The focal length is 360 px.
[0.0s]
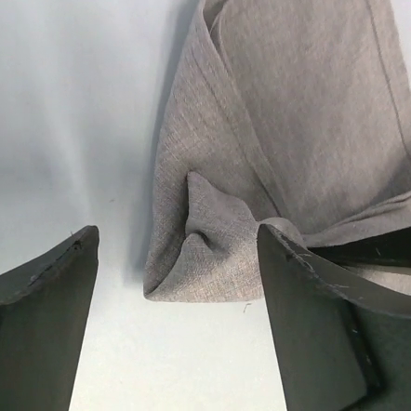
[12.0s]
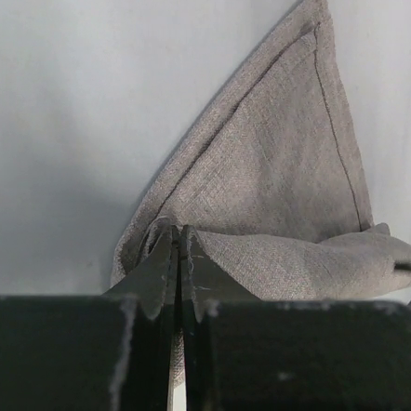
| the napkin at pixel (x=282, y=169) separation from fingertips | 7.8 cm |
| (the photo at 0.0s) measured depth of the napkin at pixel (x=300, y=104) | 22.4 cm |
